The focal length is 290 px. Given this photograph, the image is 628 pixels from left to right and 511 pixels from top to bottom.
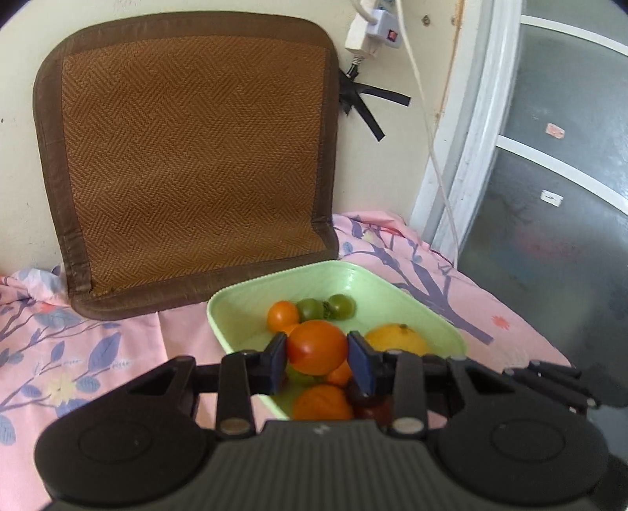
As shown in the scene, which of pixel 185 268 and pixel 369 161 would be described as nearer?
pixel 185 268

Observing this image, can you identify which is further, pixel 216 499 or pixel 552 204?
pixel 552 204

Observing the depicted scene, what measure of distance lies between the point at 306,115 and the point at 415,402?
365 millimetres

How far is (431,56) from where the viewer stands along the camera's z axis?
41.3cm

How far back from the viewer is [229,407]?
2.64 inches

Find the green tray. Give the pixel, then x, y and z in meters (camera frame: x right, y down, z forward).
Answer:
(424,311), at (0.097, 0.038, 0.260)

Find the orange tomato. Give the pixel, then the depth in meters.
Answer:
(317,347), 0.136 meters

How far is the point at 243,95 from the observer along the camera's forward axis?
0.29 m

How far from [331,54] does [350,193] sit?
238mm

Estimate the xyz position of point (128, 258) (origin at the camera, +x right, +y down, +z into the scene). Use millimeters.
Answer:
(-237, -15, 305)

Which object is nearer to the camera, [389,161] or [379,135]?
[379,135]

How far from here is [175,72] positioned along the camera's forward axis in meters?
0.23

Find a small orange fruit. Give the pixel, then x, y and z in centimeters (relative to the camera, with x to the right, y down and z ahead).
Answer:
(283, 315), at (-3.3, 3.9, 24.9)

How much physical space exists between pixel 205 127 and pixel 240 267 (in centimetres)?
17.6

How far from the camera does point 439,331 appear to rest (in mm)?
245

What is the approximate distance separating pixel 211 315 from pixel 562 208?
0.53 m

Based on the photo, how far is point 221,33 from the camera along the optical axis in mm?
230

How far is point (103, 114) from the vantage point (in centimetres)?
21.2

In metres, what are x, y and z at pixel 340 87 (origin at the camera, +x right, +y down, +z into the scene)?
(0.028, -0.260, 0.356)

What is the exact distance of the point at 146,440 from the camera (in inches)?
1.86
